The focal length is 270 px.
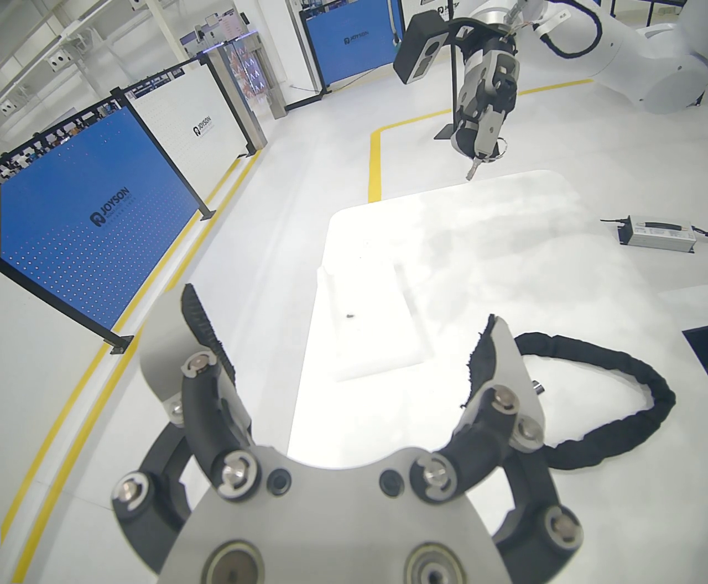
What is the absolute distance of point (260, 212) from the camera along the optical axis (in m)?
2.437

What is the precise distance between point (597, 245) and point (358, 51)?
5384 mm

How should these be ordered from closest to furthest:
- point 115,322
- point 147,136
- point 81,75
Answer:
point 115,322 < point 147,136 < point 81,75

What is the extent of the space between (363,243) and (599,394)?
1.709 feet

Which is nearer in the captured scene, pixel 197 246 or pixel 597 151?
pixel 597 151

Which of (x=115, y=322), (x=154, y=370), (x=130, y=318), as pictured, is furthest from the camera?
(x=130, y=318)

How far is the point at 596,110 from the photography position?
6.102ft

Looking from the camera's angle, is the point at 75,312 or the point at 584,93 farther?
the point at 584,93

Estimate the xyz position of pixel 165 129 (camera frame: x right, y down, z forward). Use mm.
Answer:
(-1576, -1516, 2297)

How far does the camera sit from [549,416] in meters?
0.338

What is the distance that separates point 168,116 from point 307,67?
3.003 metres

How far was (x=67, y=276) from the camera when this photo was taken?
1.544 metres

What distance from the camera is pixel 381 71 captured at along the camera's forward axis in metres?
4.446

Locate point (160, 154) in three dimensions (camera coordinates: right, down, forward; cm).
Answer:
(-156.5, -124.7, 222.4)

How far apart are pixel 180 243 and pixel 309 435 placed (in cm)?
269.6

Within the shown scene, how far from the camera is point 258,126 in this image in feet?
11.975

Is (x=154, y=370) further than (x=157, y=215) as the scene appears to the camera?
No

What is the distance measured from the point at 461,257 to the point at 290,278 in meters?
1.278

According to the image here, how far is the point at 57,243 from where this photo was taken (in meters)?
1.499

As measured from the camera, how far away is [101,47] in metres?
3.496

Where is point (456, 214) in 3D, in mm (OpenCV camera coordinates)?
(286, -201, 639)

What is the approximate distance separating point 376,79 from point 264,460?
5.509m

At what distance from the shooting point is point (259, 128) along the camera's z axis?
366.3 centimetres
